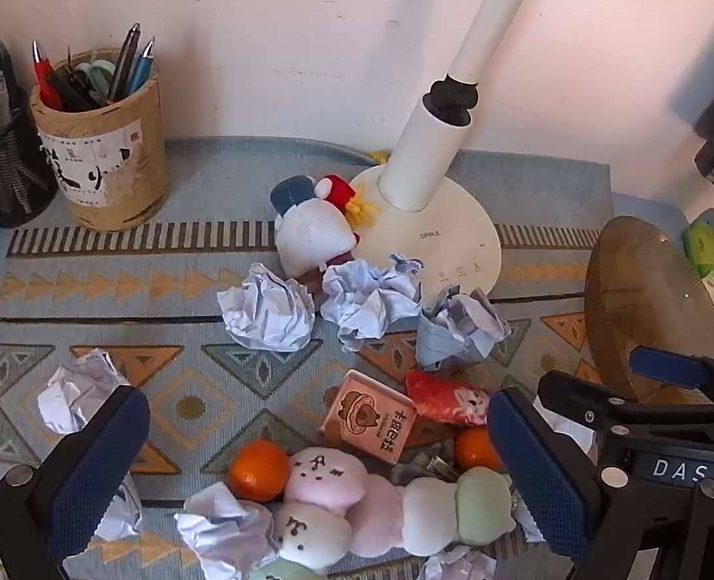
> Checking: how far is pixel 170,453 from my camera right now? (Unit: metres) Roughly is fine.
0.23
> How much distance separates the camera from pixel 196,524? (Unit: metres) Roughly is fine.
0.18
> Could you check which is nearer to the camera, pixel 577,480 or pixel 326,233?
pixel 577,480
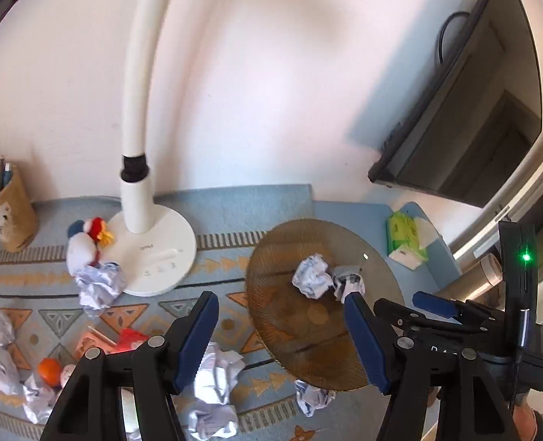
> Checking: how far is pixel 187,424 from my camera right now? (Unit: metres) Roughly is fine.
0.19
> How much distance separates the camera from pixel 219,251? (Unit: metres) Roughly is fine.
0.37
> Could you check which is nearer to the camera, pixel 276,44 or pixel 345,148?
pixel 276,44
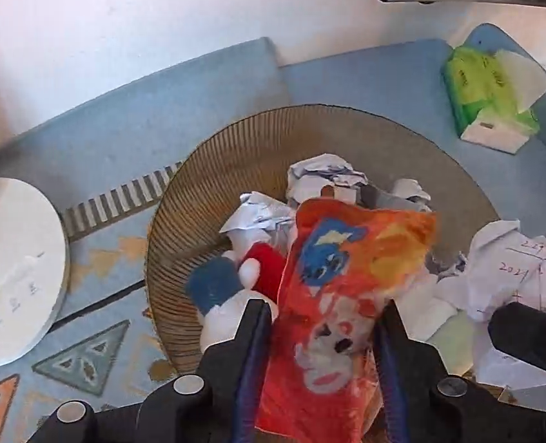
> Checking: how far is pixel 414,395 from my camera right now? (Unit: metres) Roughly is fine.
0.08
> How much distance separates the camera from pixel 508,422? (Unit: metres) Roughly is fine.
0.06
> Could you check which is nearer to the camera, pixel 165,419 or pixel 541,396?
pixel 165,419
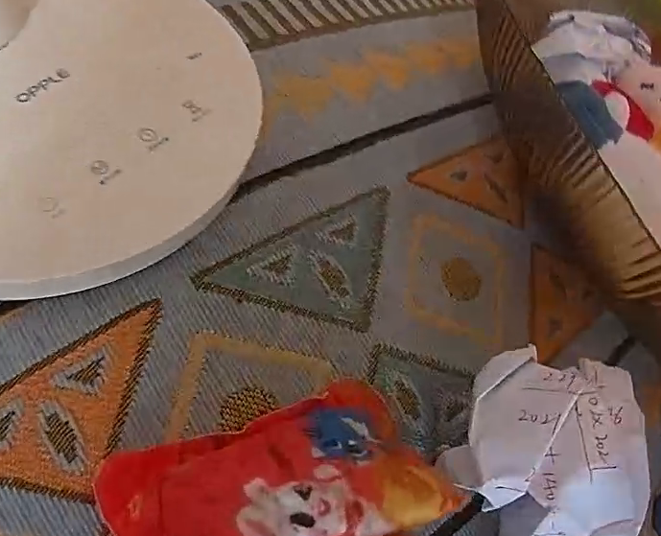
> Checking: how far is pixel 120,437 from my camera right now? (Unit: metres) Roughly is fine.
0.15
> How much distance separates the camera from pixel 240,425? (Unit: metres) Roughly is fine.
0.16
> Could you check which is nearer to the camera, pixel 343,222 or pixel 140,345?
pixel 140,345
